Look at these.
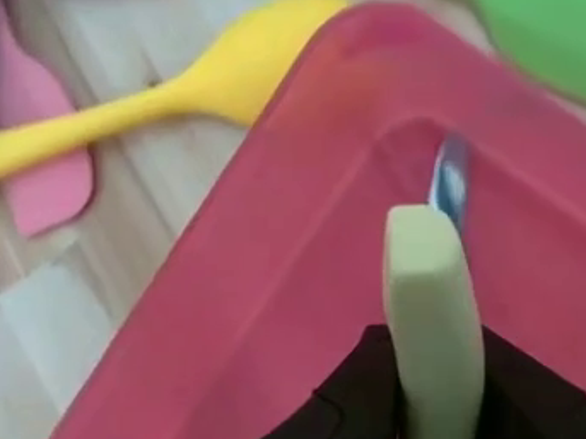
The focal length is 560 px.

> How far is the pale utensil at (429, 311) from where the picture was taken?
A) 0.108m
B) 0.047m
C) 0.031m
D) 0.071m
D) 0.071m
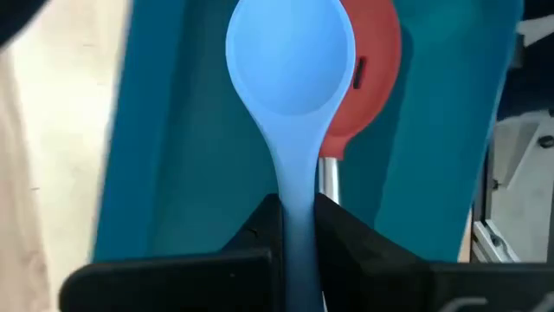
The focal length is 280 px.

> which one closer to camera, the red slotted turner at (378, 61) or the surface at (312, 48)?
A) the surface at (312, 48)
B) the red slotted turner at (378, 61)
A) the surface at (312, 48)
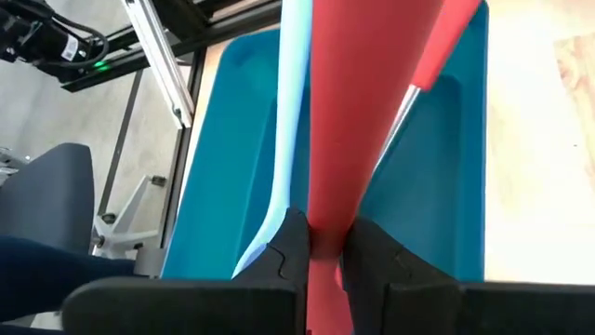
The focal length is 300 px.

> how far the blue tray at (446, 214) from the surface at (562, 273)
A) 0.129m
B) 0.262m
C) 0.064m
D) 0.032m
C) 0.064m
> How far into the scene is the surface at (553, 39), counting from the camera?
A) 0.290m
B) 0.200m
B) 0.200m
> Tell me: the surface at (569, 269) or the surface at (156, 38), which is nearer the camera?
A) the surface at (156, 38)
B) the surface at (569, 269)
B) the surface at (569, 269)
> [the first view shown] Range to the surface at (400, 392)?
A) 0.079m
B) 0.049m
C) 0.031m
A) 0.079m
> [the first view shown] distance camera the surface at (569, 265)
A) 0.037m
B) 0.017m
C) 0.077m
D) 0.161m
D) 0.161m
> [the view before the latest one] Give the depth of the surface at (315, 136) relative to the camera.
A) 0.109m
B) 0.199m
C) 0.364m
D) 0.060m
A) 0.109m
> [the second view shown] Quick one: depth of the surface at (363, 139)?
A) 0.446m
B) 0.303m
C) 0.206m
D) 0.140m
C) 0.206m
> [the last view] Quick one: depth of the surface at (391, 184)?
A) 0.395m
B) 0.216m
B) 0.216m
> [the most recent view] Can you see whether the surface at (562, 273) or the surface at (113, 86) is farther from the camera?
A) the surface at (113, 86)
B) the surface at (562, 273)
A) the surface at (113, 86)
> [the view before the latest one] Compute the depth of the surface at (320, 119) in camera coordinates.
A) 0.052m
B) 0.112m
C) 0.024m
B) 0.112m
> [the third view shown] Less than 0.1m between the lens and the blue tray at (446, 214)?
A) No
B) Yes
A) No
